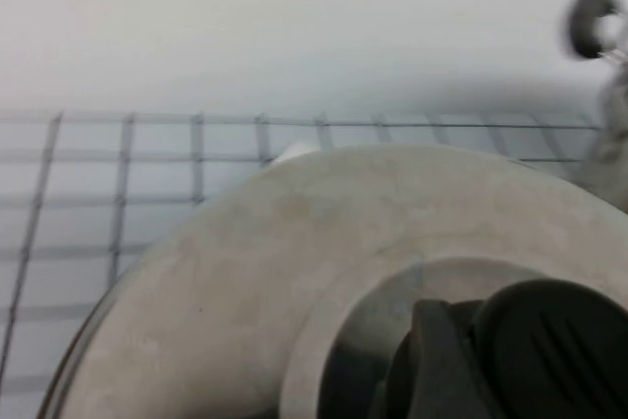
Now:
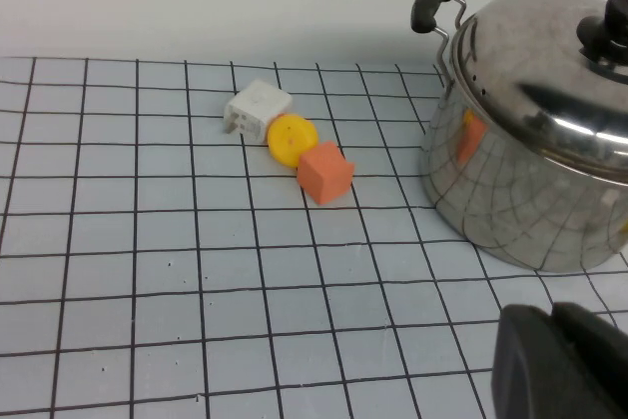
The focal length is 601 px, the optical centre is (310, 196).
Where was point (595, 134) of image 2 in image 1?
out of view
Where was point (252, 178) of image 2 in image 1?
hidden
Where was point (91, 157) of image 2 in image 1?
[26, 297]
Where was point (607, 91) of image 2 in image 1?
out of view
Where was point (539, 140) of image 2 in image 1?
out of view
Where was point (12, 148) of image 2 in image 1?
out of view
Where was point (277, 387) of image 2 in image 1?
out of view
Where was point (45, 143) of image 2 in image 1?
out of view
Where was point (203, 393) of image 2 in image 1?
out of view
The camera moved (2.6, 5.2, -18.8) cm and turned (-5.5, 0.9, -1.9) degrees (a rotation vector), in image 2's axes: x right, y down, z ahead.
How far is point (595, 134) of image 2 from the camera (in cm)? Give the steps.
In image 1: out of view, so can't triangulate
Depth by eye ≈ 41.7 cm
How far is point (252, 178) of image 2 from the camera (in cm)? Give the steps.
In image 1: hidden, so can't triangulate
Depth by eye ≈ 54.7 cm
